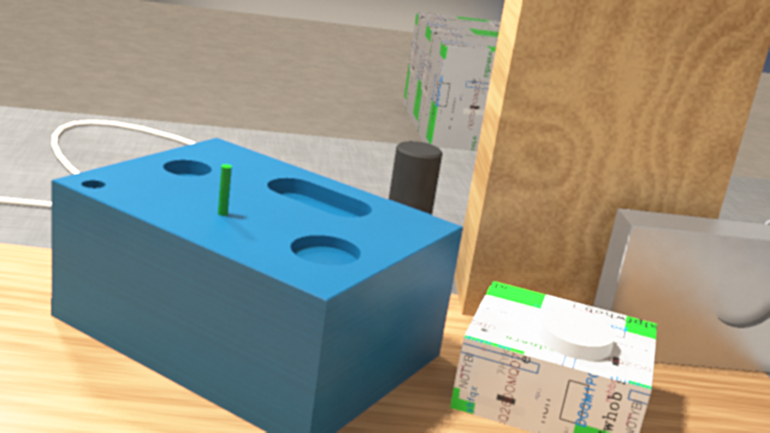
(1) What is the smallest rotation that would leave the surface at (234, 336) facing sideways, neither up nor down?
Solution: approximately 0°
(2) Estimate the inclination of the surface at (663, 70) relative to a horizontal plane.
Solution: approximately 90°
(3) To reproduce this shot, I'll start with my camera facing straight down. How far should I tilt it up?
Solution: approximately 68°
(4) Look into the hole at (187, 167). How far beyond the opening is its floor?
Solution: approximately 8 mm
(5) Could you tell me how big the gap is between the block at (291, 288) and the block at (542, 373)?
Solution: approximately 16 mm
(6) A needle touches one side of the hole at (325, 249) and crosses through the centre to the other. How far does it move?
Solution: approximately 30 mm
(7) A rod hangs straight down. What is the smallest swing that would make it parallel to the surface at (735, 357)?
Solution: approximately 0°
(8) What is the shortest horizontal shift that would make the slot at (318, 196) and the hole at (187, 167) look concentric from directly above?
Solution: approximately 68 mm
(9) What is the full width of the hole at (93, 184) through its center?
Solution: approximately 11 mm
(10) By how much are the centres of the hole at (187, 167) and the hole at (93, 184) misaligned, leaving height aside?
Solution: approximately 51 mm
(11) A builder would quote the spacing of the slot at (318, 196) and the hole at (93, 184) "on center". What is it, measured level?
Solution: approximately 104 mm
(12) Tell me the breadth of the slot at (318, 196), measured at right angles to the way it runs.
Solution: approximately 26 mm
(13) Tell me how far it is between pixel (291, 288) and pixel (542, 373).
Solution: approximately 120 mm
